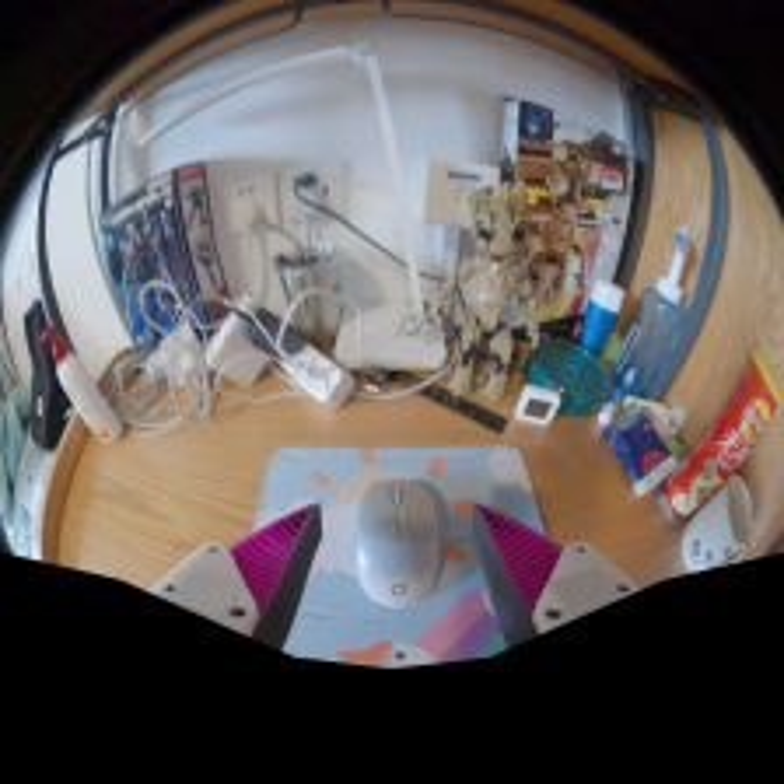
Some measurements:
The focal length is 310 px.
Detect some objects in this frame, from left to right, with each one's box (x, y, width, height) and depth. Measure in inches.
white desk lamp: [140, 42, 304, 326]; 15.6 in
blue mouse pad: [256, 444, 286, 221]; 7.2 in
white power strip: [284, 346, 70, 64]; 12.9 in
white computer mouse: [357, 480, 87, 129]; 7.4 in
small white digital clock: [514, 385, 46, 39]; 12.2 in
teal glass bowl: [525, 340, 87, 76]; 13.3 in
blue small box: [602, 406, 77, 91]; 10.6 in

